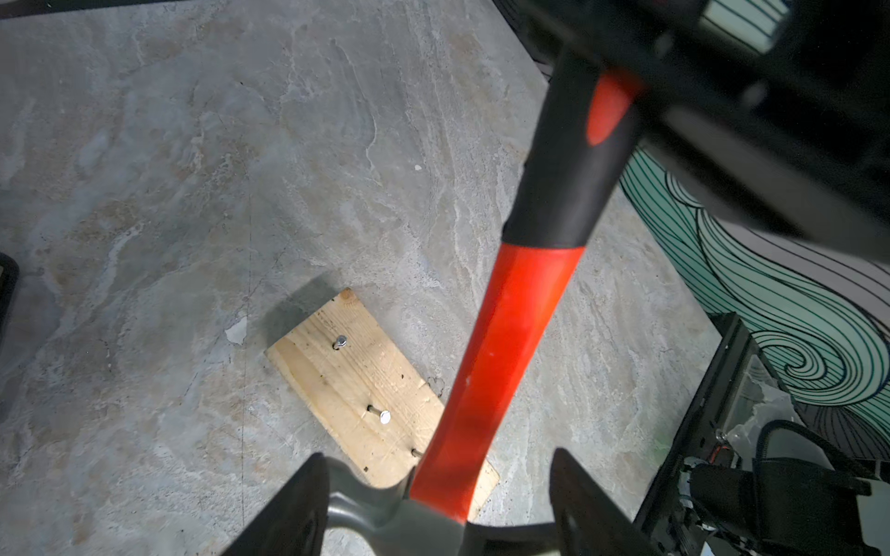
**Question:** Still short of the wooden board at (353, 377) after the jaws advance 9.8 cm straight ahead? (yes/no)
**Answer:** yes

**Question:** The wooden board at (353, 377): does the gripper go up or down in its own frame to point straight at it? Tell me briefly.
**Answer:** The gripper should go down.

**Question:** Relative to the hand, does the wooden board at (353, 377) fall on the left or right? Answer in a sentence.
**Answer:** Relative to my fingers, the wooden board at (353, 377) is on my left.

